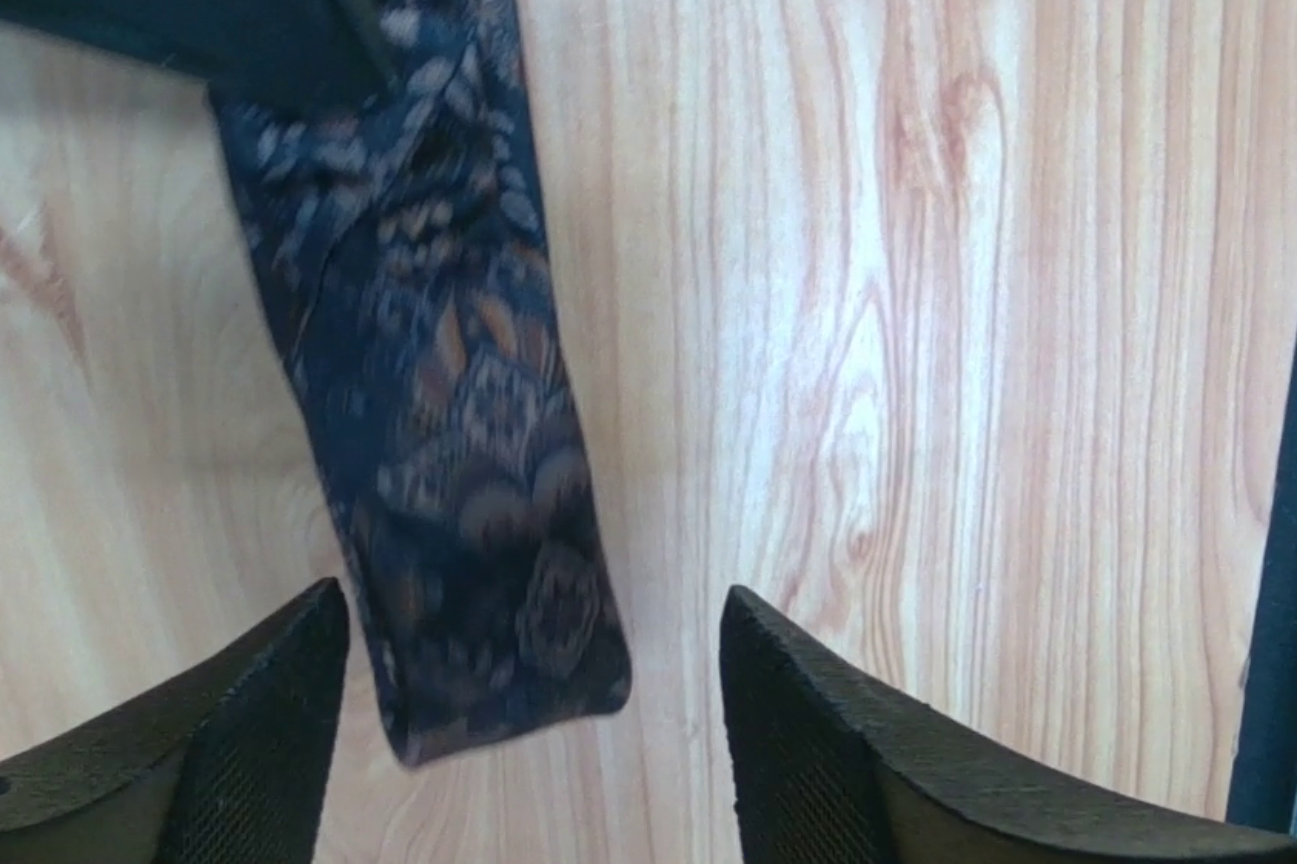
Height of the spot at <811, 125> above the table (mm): 0
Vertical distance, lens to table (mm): 160
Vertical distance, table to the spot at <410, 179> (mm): 19
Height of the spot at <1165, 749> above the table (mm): 0
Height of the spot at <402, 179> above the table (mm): 19
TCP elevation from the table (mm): 28
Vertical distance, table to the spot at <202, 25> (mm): 39
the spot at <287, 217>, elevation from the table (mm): 19
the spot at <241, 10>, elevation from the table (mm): 39
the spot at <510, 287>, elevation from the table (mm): 18
